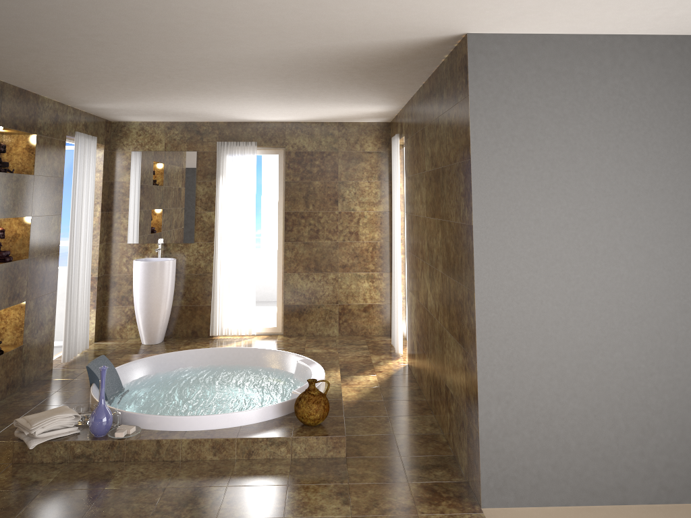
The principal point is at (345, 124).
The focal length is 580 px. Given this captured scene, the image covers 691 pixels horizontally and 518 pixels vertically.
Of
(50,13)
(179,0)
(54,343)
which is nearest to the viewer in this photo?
(179,0)

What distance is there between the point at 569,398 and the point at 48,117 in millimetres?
4782

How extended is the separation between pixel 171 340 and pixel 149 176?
6.18ft

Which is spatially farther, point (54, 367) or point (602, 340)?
point (54, 367)

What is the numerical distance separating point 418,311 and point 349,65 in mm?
2270

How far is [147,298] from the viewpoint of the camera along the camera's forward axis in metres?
6.31

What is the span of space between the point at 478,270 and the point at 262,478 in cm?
171

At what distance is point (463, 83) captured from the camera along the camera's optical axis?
337cm

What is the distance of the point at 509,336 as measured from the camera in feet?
10.2

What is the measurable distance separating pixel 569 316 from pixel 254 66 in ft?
8.31

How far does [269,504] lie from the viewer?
302cm

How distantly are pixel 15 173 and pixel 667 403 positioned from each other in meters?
4.85

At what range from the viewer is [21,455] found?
3.50 m

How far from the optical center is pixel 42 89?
16.2 feet

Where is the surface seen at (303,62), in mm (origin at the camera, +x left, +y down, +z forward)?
(289, -428, 3990)

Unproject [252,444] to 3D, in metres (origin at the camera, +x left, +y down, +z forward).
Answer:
(0.57, 1.95, 3.56)

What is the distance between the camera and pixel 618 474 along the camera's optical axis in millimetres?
3025

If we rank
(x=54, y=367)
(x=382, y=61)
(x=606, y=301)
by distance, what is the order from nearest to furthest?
(x=606, y=301)
(x=382, y=61)
(x=54, y=367)

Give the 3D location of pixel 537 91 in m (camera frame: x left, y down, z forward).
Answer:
(-1.08, -0.19, 3.27)

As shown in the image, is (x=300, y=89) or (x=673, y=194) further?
(x=300, y=89)

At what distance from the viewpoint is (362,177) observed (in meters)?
6.99

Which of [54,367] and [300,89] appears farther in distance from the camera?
[54,367]

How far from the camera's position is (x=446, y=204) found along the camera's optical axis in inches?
151
